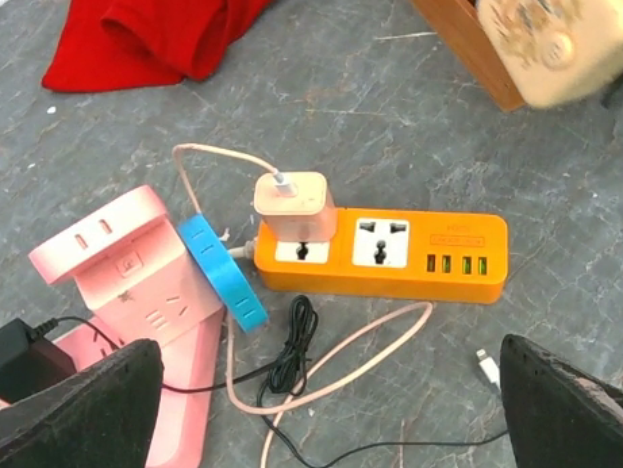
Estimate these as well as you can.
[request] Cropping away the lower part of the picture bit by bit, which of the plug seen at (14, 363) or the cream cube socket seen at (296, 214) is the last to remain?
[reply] the cream cube socket
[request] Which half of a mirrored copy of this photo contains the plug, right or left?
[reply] right
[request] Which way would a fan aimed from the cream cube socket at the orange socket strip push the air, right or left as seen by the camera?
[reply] right
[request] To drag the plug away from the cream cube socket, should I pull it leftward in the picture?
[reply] yes
